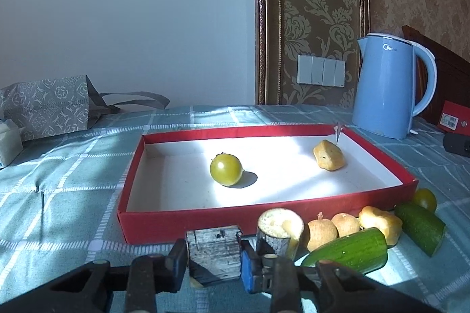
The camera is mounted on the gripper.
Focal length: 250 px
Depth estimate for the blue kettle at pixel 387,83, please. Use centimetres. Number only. 41.9
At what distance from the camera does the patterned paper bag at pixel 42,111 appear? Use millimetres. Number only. 435
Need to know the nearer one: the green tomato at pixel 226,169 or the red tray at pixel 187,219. red tray
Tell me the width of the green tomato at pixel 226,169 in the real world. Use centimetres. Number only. 3.5
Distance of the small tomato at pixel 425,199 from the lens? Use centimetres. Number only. 20.3
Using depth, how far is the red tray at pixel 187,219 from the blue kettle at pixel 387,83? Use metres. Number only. 0.518
